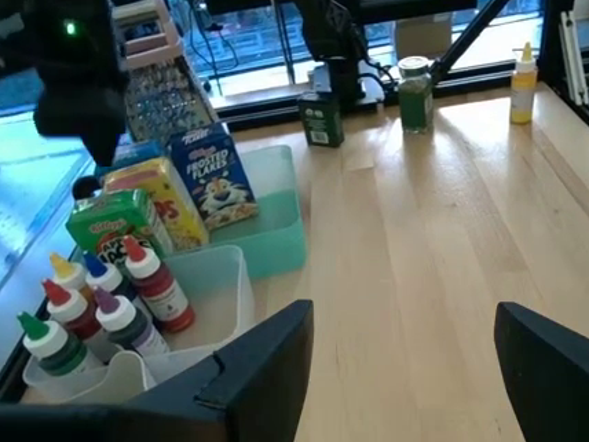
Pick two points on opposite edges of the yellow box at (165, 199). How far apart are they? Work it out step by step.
True span ~ 12.2 cm
Edge pixels: (127, 167), (208, 235)
Span in the image = sqrt((208 - 127)**2 + (235 - 167)**2) = 106 px
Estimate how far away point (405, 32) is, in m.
2.203
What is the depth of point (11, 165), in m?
2.703
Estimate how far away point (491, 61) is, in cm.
83.4
